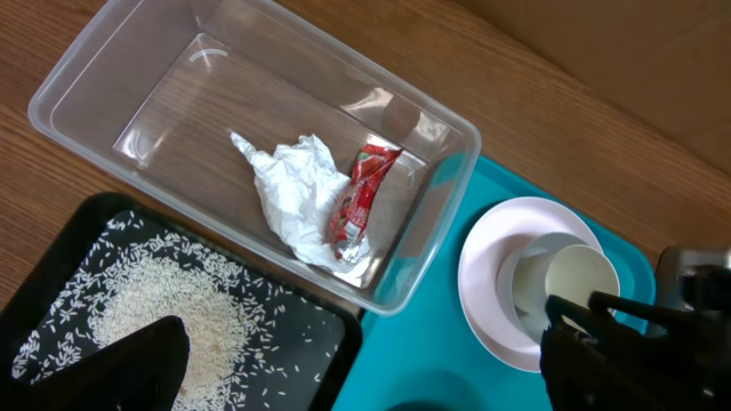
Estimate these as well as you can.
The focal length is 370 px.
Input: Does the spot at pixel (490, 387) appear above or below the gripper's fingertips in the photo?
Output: below
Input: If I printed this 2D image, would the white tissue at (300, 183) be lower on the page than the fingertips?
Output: no
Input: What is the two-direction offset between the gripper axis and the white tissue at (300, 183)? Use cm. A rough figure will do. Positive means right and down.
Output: [-6, 6]
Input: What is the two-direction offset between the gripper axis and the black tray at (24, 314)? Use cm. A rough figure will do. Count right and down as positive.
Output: [-29, 15]
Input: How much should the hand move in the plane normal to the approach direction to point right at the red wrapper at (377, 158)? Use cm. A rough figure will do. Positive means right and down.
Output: [1, 6]
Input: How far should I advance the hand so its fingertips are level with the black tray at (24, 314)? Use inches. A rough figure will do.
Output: 7
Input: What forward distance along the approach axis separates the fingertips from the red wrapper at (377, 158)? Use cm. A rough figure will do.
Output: 31
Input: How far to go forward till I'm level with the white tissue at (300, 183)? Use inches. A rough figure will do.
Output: 10
